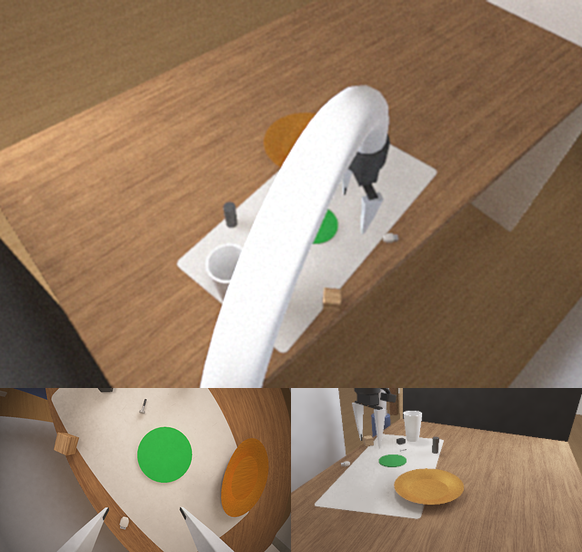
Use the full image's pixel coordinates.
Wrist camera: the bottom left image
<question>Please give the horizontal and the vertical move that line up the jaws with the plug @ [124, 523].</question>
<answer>left: 3.8 cm, then down: 6.3 cm</answer>
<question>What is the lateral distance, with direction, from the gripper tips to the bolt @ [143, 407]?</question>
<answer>left: 0.1 cm</answer>
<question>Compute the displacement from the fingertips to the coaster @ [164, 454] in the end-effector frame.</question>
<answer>right: 3.3 cm, then up: 6.3 cm, then forward: 6.0 cm</answer>
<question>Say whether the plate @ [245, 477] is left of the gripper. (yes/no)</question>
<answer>no</answer>
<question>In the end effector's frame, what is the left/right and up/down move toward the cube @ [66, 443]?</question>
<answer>left: 12.1 cm, then up: 8.5 cm</answer>
